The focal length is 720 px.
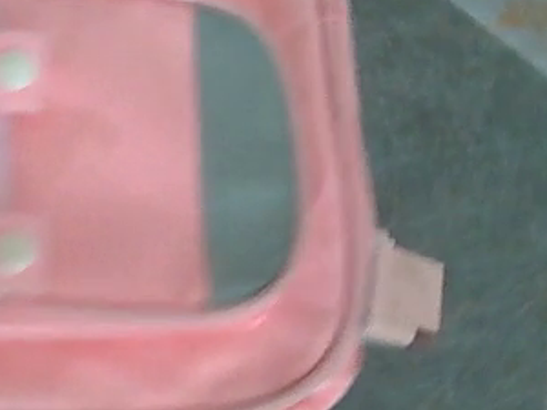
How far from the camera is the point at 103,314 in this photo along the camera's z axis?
0.207 m

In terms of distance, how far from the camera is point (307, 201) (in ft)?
0.830

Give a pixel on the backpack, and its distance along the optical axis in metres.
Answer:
(44, 195), 0.210 metres

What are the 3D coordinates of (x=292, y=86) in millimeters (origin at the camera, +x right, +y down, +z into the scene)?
(6, -42, 265)

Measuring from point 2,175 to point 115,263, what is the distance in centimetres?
4.3

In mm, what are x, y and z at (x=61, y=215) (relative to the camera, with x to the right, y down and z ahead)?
(-64, 3, 211)

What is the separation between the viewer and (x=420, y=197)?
2.011 feet

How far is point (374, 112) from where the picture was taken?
57.8 centimetres

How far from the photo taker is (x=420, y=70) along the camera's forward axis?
624mm

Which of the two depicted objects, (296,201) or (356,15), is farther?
(356,15)

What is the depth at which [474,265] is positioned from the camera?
662mm

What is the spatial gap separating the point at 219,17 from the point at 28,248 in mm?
108

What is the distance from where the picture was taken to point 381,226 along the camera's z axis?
573mm

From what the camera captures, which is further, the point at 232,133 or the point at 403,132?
the point at 403,132

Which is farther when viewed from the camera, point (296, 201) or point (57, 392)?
point (296, 201)

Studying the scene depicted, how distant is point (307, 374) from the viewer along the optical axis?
9.34 inches

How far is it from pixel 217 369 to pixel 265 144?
78 millimetres

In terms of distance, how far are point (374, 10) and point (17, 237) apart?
442mm
